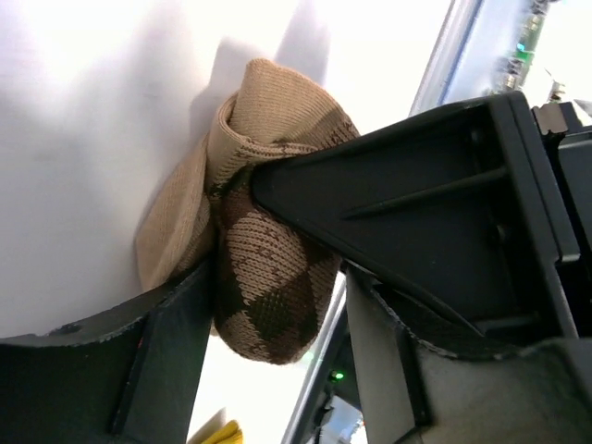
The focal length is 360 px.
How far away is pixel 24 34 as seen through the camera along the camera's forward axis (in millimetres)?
74

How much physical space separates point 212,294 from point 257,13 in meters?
0.10

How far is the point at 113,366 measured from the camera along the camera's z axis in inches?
2.57

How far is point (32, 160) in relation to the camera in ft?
0.27

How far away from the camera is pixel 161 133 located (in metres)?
0.11

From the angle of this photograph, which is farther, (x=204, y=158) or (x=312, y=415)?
(x=312, y=415)

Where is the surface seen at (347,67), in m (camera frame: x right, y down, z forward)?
(0.028, -0.083, 0.192)

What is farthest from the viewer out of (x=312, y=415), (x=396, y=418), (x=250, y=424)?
(x=312, y=415)

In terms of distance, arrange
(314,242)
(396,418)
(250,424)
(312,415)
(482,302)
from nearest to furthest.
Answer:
(396,418) < (482,302) < (314,242) < (250,424) < (312,415)

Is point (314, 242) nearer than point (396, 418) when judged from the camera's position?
No

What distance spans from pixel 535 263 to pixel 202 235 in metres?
0.10

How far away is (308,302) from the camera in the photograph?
0.12m

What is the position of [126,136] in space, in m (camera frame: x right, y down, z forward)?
(-0.047, -0.025, 0.101)

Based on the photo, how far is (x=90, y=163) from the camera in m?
0.10

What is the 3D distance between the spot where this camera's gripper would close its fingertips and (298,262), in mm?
30

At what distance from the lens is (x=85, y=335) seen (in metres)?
0.07

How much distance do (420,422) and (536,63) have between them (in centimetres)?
105.6

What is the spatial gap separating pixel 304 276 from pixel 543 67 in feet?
3.54

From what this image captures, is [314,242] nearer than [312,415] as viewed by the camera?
Yes

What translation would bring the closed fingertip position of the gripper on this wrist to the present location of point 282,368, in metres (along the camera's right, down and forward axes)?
(-0.003, 0.094, 0.130)

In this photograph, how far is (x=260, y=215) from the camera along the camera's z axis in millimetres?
120

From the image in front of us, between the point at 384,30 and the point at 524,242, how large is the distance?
6.61 inches

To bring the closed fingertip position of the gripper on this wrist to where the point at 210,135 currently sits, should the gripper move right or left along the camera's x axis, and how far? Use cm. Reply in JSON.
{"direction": "left", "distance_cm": 2.1}

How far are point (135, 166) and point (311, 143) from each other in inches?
2.19

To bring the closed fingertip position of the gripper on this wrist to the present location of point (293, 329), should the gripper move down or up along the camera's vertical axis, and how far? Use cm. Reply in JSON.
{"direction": "down", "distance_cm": 1.8}

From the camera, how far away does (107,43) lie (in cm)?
8.8

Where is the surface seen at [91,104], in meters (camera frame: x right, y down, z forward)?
(-0.051, -0.030, 0.090)
